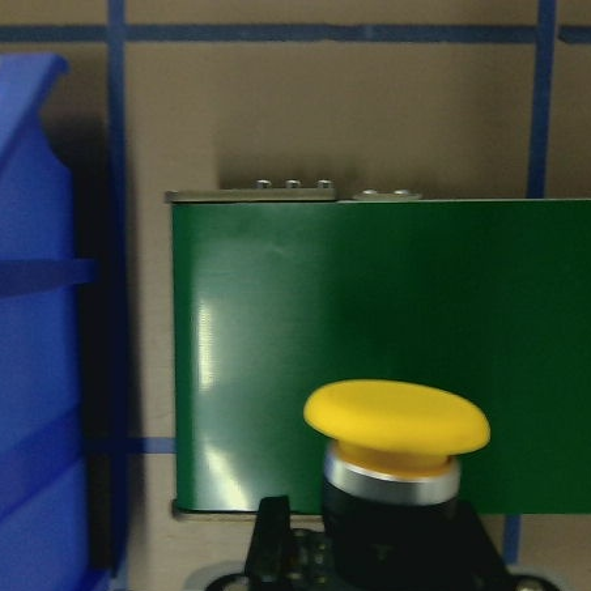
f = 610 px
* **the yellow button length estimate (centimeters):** 4.9
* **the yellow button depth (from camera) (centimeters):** 15.1
